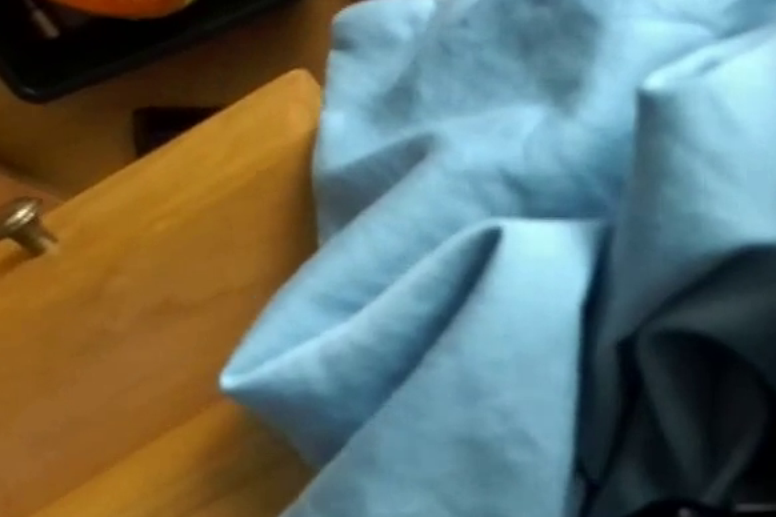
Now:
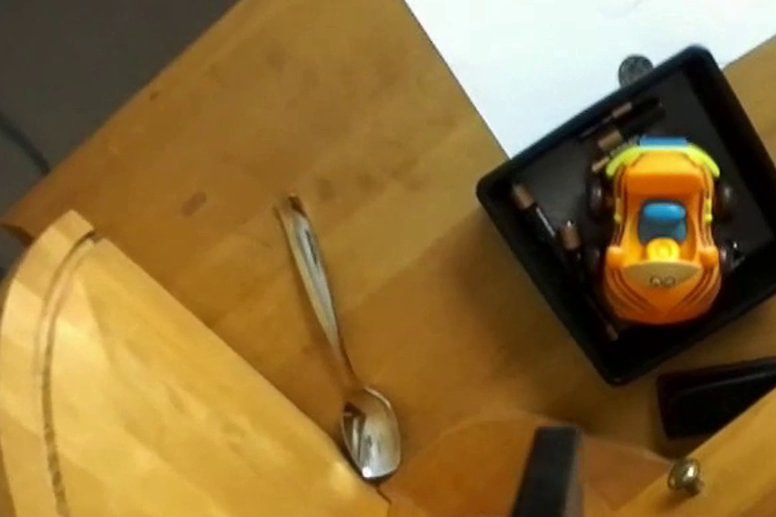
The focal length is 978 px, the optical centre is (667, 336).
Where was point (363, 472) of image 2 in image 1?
out of view
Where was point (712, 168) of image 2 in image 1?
out of view
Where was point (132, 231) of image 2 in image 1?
out of view
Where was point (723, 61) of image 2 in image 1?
out of view
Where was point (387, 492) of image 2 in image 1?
out of view
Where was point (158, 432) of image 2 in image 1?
out of view
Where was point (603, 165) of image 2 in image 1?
out of view
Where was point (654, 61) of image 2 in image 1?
out of view
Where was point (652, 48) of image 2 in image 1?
out of view
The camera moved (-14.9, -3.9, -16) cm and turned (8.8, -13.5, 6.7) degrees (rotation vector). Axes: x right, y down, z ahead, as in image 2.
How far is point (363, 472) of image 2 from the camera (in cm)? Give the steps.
In image 1: out of view, so can't triangulate
Estimated depth ≈ 69.7 cm
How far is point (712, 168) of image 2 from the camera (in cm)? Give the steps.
In image 1: out of view, so can't triangulate
Estimated depth ≈ 63.0 cm
